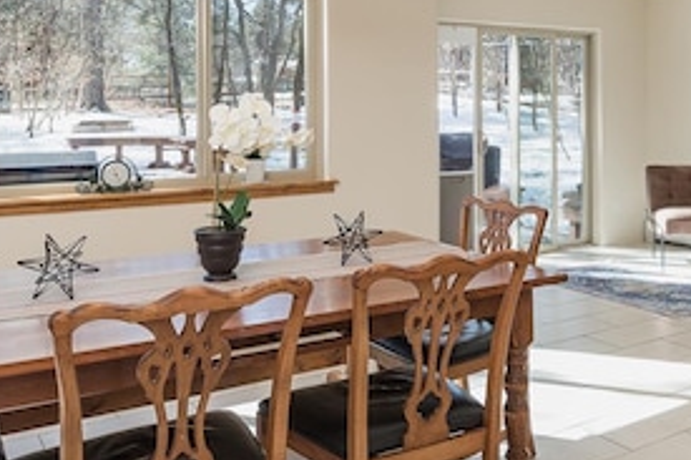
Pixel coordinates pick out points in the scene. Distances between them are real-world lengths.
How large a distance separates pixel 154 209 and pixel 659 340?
2801 mm

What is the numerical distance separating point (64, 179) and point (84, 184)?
0.10m

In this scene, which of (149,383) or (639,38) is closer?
(149,383)

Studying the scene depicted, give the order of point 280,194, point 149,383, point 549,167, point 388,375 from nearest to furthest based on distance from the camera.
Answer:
1. point 149,383
2. point 388,375
3. point 280,194
4. point 549,167

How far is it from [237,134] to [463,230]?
1.32m

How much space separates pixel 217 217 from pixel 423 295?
3.05ft

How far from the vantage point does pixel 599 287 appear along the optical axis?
575 cm

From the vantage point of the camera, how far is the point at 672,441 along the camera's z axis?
10.4 ft

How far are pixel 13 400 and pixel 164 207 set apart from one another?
2525 mm

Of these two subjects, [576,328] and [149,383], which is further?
[576,328]

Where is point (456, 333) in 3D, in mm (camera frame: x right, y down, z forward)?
(291, 262, 2138)

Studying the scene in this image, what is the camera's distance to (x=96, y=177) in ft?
14.5

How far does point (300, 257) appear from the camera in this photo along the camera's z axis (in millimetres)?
3032

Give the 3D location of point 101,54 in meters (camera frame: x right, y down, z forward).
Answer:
(-1.22, -0.91, 4.39)

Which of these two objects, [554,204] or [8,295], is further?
[554,204]

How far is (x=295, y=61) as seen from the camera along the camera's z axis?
4.83 meters

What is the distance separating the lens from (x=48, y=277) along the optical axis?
8.76 feet

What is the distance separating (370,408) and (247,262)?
2.96 feet

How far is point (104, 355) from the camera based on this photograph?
194 cm

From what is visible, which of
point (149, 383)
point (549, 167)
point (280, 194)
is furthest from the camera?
point (549, 167)

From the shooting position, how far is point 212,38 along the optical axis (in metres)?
4.62

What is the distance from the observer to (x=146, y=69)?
14.8ft

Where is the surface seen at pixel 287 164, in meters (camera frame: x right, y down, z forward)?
(-0.32, -0.39, 4.86)
